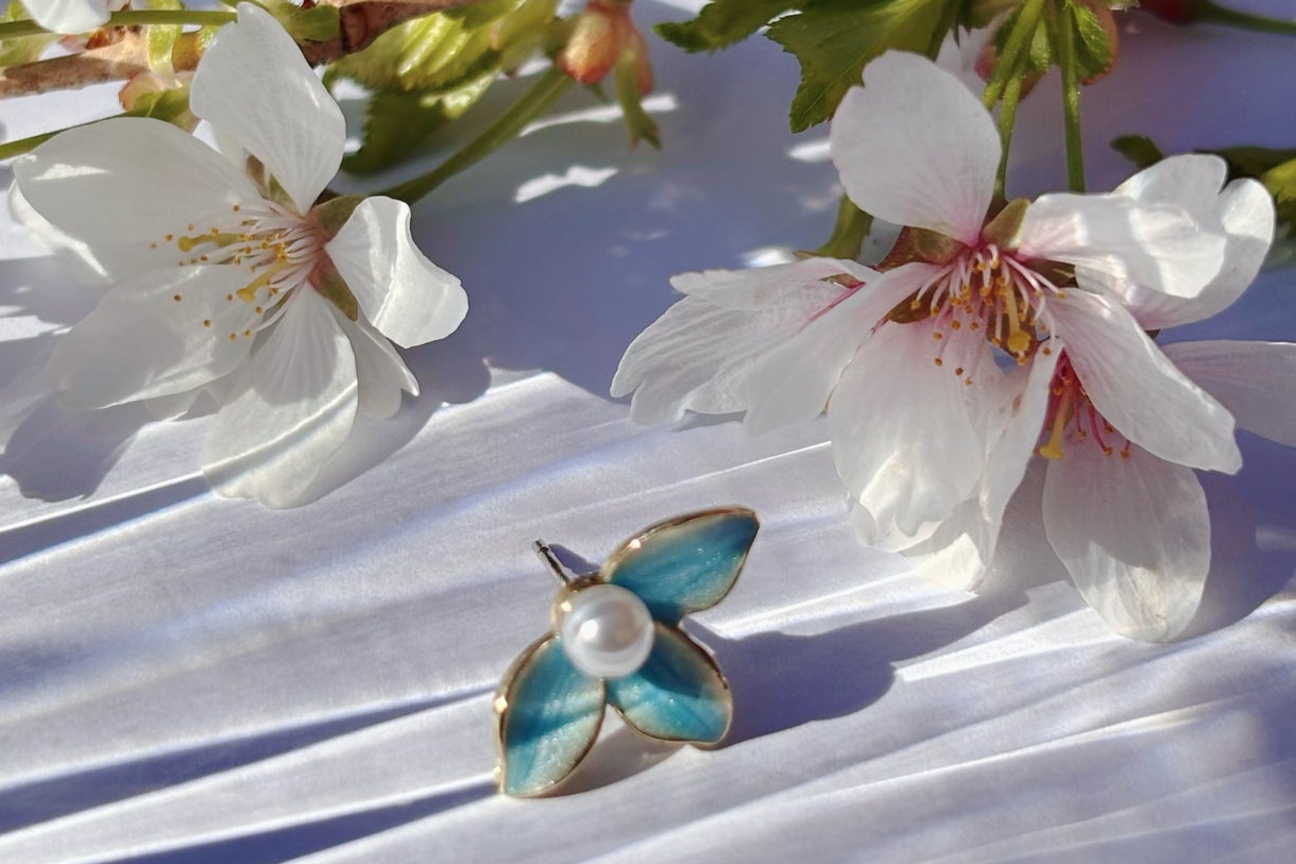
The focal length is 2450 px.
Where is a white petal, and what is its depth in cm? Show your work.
Position in the image: (131, 188)
Endpoints: (18, 185), (260, 197)
Span in pixels = √((260 - 18)² + (197 - 185)²) = 242 px
Physical span ≈ 1.4 cm
Distance = focal length · physical span / span in pixels = 2450 · 1.4 / 242 = 14.2 cm
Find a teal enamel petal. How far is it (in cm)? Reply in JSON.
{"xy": [685, 561], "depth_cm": 14.3}
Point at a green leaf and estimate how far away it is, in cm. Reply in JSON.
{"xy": [830, 5], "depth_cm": 13.9}
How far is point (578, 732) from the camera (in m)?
0.141
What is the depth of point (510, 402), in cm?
15.9
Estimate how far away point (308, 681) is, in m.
0.149
